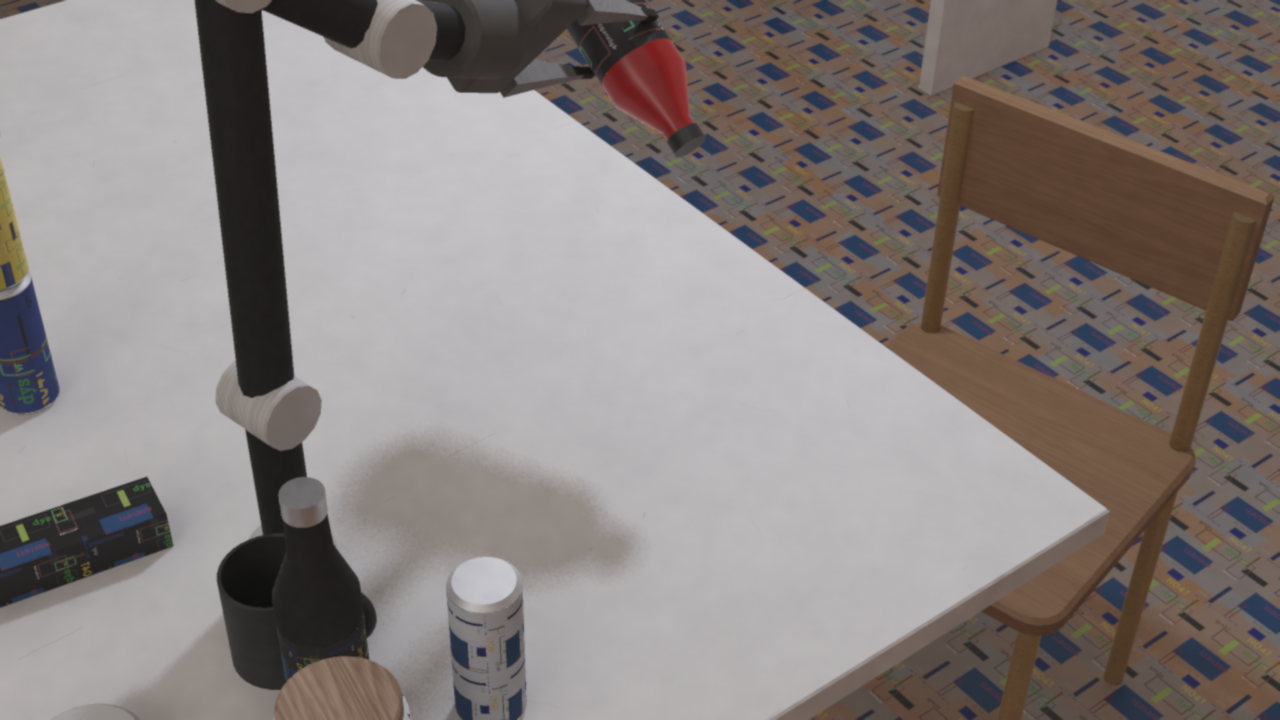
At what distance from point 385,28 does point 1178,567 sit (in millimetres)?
1967

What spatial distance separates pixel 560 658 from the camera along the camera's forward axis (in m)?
1.326

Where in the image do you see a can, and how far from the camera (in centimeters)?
(487, 639), 120.4 centimeters

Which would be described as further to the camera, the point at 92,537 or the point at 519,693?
the point at 92,537

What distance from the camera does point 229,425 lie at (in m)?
1.527

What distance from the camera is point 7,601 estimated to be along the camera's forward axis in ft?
4.446

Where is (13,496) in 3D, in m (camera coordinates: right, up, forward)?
(-0.524, -0.114, 1.453)

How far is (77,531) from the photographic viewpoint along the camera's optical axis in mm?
1369

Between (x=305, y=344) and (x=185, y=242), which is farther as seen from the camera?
(x=185, y=242)

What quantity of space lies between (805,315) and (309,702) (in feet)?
2.328

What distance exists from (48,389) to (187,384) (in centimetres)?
11.9

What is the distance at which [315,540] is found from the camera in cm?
113.9

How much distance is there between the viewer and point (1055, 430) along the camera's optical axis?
7.474 ft

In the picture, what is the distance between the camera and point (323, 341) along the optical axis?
1.620 metres

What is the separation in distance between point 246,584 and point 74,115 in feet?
2.680

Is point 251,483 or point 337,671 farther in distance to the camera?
point 251,483

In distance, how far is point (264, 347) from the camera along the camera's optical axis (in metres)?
1.225

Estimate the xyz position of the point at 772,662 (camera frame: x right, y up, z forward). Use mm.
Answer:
(101, -231, 1327)
